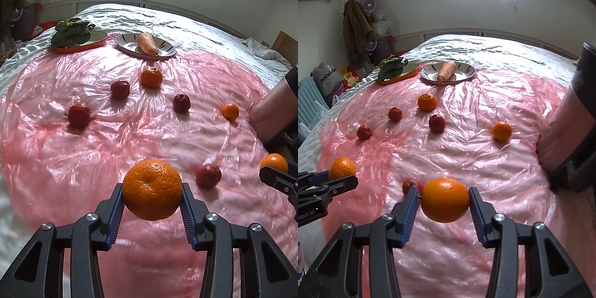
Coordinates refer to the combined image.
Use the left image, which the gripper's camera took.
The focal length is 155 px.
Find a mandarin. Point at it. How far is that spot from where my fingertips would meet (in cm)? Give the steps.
Where the fingertips would meet: pixel (150, 187), depth ≈ 13.1 cm
Mandarin: pixel (152, 189), depth ≈ 9.4 cm
Ahead = object depth − fingertip depth = 9.4 − 13.1 = -3.7 cm
Right of the fingertips ≈ 0.1 cm
Down from the fingertips ≈ -0.8 cm
Total distance = √(ahead² + right² + down²) = √((-3.7)² + 0.1² + (-0.8)²) = 3.8 cm
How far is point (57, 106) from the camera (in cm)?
20.7
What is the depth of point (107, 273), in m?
0.108
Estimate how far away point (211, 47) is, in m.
0.552
